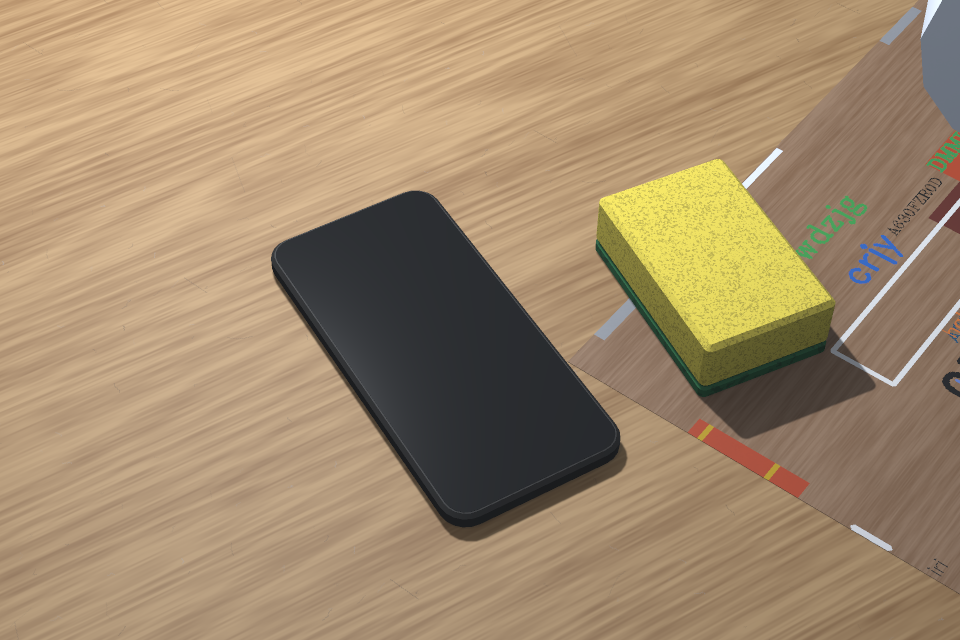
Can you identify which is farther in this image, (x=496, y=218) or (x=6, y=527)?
(x=496, y=218)

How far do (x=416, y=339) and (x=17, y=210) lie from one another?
0.184 m

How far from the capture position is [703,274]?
70.9 centimetres

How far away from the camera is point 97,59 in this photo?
83.1cm

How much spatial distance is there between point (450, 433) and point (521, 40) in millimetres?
233

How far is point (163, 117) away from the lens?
807mm

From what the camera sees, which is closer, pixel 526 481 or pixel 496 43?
pixel 526 481

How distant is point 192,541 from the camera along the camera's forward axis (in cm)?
66.3

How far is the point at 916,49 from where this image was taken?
841 mm

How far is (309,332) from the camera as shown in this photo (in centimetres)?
72.7

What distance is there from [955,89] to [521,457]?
0.706 ft

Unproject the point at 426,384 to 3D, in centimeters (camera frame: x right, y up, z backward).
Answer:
(-2.0, -2.4, -70.0)

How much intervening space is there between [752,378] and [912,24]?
23.2 centimetres

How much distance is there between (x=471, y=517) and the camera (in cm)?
66.2

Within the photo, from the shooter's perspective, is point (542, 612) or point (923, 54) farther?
point (923, 54)

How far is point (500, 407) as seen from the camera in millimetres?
693

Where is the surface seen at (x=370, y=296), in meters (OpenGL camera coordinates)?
(-0.043, 0.009, -0.729)

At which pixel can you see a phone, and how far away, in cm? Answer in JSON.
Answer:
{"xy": [444, 358], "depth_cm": 70.9}
